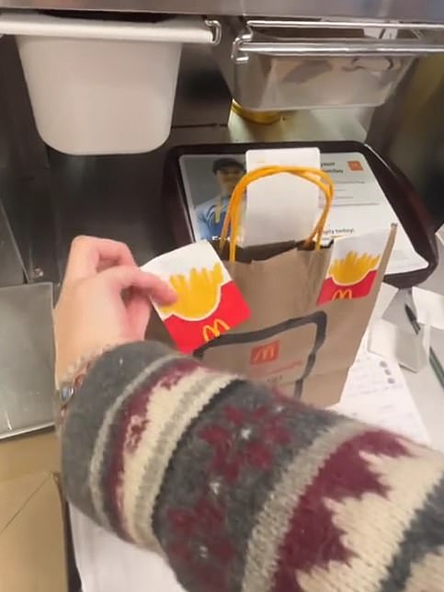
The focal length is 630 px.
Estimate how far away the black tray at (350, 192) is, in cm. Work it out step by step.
Endpoints: (163, 173), (431, 225)
Real size ≈ 32.6 cm
Size in pixels = √((431 − 163)² + (225 − 173)²) = 273 px
Depth = focal length × real size / size in pixels = 630 × 32.6 / 273 = 75.2 cm
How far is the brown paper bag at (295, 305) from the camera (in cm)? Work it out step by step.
Endpoints: (392, 225), (330, 405)
Real size ≈ 15.6 cm
Size in pixels = √((392 − 330)² + (405 − 225)²) = 190 px
Depth = focal length × real size / size in pixels = 630 × 15.6 / 190 = 51.7 cm
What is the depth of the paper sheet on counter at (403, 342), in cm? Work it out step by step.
Endpoints: (368, 345), (430, 345)
Real size ≈ 6.7 cm
Size in pixels = 430 − 368 = 62 px
Depth = focal length × real size / size in pixels = 630 × 6.7 / 62 = 68.1 cm
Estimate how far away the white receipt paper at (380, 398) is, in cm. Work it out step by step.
Endpoints: (338, 402), (428, 442)
Real size ≈ 10.1 cm
Size in pixels = √((428 − 338)² + (442 − 402)²) = 98 px
Depth = focal length × real size / size in pixels = 630 × 10.1 / 98 = 64.9 cm
